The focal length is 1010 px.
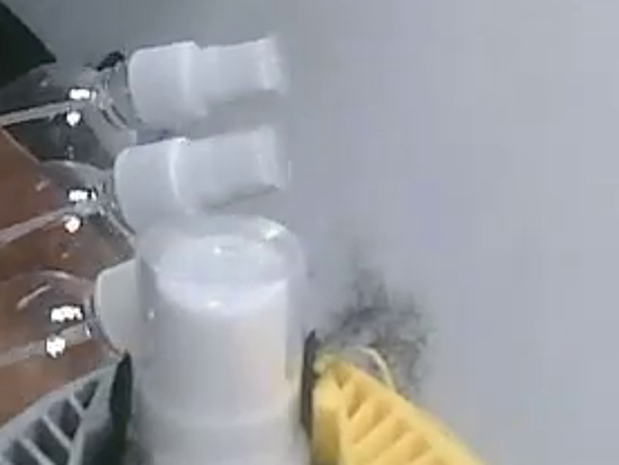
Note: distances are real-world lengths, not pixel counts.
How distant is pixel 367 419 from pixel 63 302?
0.139 meters

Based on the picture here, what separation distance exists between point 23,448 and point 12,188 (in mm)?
226

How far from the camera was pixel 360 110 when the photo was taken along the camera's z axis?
1206mm

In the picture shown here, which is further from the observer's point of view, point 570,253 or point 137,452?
point 570,253

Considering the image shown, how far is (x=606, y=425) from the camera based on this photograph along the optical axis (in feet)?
2.931

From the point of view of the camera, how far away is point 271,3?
52.95 inches

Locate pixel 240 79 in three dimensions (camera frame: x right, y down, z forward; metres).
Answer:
(-0.020, -0.043, 0.286)

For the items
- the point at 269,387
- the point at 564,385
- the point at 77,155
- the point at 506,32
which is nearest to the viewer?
the point at 269,387

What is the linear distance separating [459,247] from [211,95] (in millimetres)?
788

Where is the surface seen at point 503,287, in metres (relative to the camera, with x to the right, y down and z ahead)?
(0.191, 0.054, 1.003)

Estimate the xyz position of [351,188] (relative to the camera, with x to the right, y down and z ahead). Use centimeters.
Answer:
(4.9, -5.0, 116.7)

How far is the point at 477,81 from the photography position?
1.119 m

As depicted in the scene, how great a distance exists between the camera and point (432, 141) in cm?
112.5

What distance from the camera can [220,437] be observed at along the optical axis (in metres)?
0.115

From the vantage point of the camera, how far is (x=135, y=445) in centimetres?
12.0

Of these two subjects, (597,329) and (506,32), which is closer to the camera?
(597,329)

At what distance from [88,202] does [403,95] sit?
0.927 meters

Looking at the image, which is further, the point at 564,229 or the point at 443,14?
the point at 443,14

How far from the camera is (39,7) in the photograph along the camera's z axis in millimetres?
602

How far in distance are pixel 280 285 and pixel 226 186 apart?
15.0cm

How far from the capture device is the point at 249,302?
0.364ft

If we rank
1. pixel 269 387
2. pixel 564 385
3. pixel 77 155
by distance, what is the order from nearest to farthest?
pixel 269 387 < pixel 77 155 < pixel 564 385

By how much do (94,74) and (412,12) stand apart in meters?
0.942
